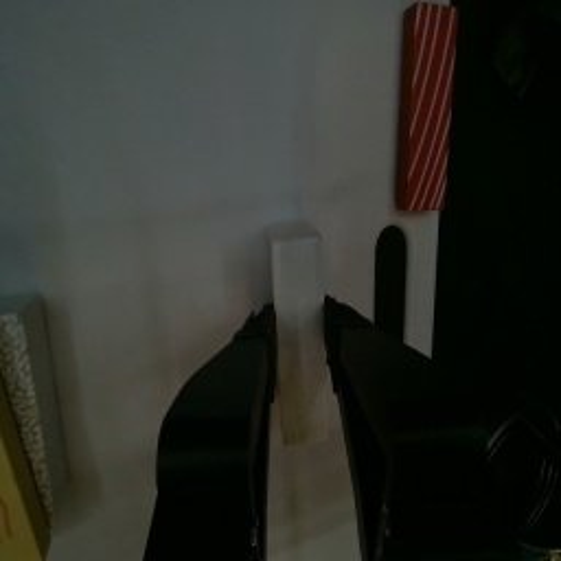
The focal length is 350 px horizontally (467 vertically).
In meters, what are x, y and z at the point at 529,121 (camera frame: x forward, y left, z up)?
(0.200, -0.145, 0.069)

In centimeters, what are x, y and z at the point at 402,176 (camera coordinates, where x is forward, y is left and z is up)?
(18.2, -6.3, 4.1)

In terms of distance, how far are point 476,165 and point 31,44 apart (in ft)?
0.723

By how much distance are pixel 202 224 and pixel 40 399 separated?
0.283 feet

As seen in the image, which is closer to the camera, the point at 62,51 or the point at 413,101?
the point at 62,51

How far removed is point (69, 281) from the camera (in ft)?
0.499

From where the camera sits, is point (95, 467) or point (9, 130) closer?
point (9, 130)

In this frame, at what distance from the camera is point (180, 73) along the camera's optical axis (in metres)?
0.150

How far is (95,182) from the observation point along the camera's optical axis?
0.487ft

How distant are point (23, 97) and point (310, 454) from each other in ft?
0.620

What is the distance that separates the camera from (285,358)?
140 mm

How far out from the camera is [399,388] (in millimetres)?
81

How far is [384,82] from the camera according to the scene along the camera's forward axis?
17.6 cm

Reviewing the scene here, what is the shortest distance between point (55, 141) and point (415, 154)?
0.548ft

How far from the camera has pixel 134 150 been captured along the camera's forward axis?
0.151 meters

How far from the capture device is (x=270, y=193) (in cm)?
16.9

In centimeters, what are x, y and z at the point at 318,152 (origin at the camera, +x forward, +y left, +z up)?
(17.2, -1.8, 4.7)

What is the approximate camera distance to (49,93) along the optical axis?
0.139 m

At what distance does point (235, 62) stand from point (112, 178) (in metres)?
0.067

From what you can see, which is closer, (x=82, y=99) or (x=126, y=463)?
(x=82, y=99)

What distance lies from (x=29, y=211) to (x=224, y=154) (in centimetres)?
8.4
